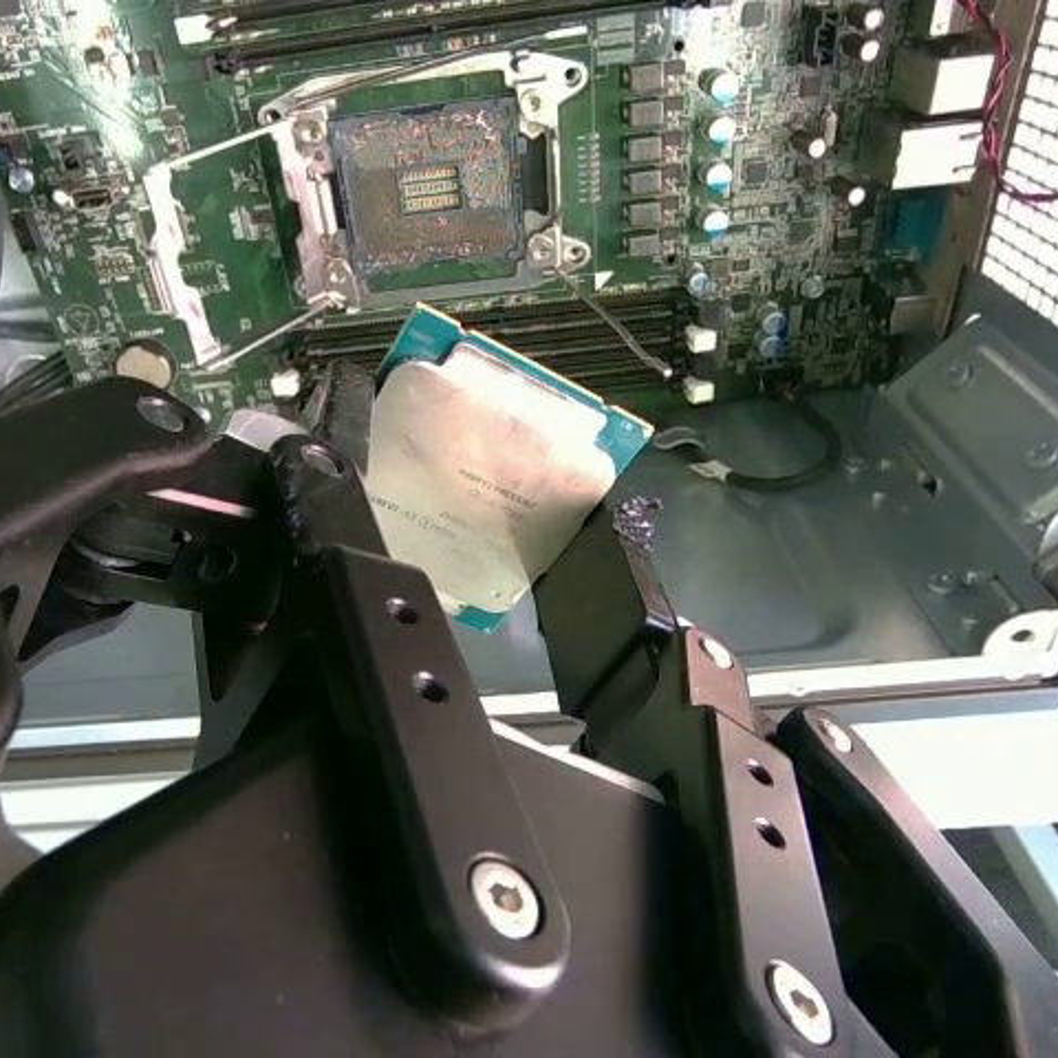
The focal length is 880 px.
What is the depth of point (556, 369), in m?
0.324
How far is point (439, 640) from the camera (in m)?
0.087
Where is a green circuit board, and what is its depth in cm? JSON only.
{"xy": [104, 89], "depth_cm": 27.2}
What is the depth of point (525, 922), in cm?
6.2
